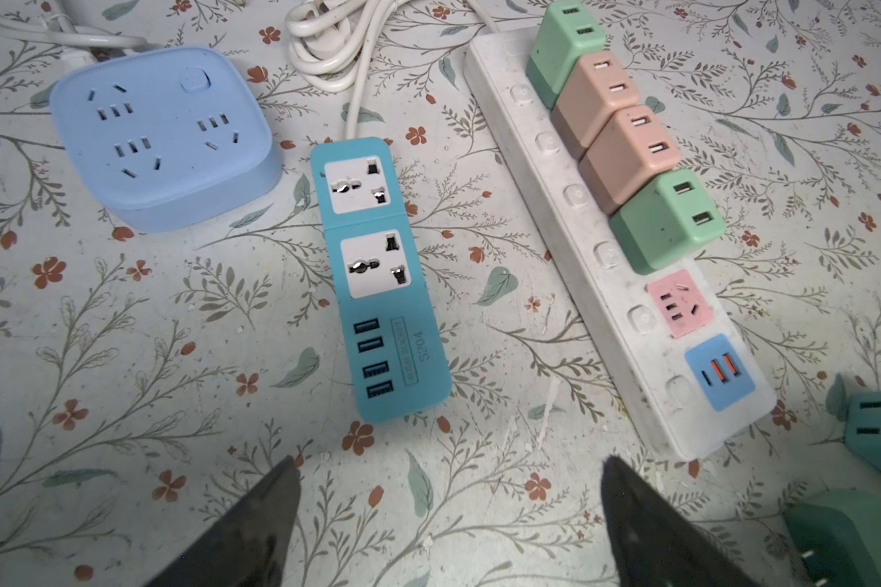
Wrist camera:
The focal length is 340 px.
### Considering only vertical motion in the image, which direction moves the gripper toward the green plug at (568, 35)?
Up.

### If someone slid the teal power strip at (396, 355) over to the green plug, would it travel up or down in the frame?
Up.

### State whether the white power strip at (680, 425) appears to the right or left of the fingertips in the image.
Right.

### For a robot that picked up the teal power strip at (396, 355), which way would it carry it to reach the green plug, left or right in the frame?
Right.

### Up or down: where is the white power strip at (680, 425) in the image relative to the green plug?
Down.

